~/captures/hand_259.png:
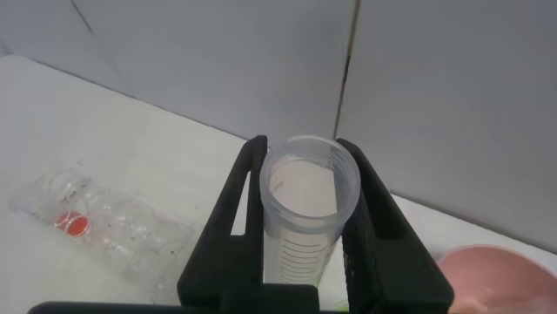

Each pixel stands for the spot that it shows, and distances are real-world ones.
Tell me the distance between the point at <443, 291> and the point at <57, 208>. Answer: 54.8 cm
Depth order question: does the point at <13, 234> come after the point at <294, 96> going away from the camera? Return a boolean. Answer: true
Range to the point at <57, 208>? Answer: 44.8 cm
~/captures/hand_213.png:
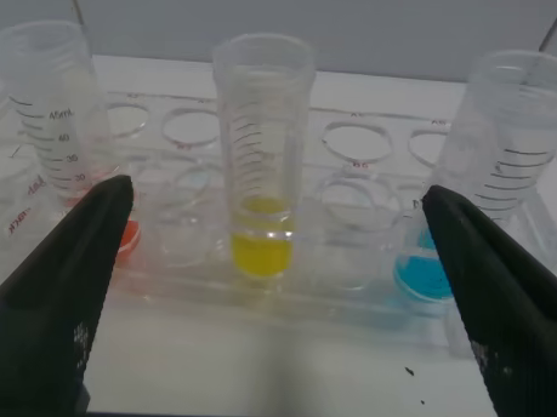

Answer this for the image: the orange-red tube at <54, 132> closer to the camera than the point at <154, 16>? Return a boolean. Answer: true
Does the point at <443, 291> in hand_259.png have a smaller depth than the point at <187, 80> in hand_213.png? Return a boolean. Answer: true
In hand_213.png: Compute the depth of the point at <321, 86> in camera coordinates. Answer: 34.7 cm
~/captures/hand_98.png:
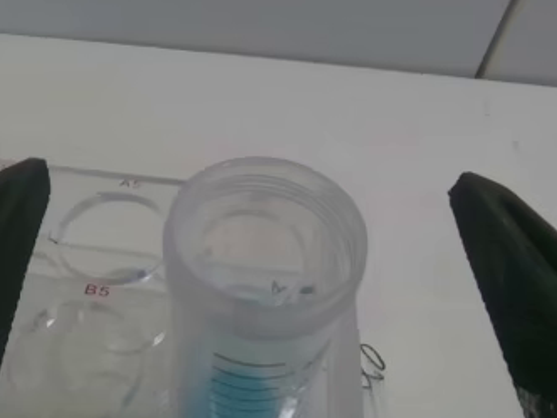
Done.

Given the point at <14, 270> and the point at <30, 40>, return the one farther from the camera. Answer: the point at <30, 40>
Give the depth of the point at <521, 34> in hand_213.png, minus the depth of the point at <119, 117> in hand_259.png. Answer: -21.3 cm
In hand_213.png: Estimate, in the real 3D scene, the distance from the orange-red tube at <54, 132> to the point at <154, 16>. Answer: 26.2 cm
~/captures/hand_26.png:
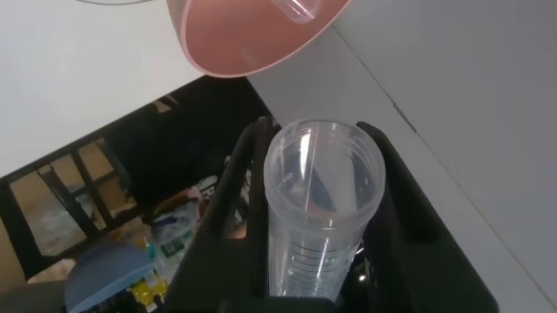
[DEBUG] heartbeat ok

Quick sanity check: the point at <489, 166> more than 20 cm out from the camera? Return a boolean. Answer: true
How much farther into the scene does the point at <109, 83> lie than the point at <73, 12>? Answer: 8.5 cm
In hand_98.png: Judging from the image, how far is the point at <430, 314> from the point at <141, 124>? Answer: 16.5 cm
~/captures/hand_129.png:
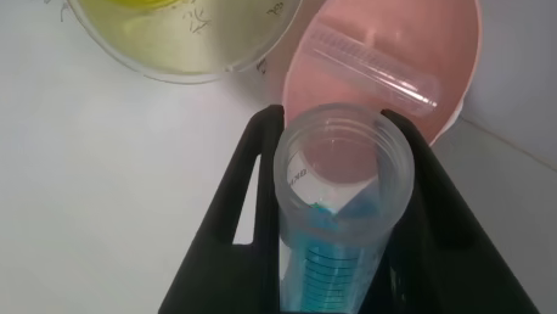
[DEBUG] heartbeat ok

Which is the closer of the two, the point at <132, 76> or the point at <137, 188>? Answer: the point at <132, 76>
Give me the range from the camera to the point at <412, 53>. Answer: 28.1 cm
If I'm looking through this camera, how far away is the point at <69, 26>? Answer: 20.6 cm
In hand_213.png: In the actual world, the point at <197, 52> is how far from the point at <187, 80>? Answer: 3.4 cm
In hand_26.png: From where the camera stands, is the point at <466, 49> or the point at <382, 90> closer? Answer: the point at <466, 49>
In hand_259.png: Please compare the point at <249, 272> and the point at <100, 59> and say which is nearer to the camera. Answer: the point at <249, 272>
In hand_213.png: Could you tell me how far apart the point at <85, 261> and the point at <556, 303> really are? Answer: 10.0 cm
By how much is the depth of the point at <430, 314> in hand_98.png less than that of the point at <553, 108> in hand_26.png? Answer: 5.0 cm
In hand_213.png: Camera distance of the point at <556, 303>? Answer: 8.3 cm
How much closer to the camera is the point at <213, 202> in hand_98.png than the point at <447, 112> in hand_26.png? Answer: 11.9 cm
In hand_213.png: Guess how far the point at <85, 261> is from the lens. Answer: 8.6 cm
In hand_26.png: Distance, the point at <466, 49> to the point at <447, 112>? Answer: 7.0 cm
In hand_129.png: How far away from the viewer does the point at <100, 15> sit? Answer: 20.8 cm
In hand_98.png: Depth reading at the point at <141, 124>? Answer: 27.9 cm
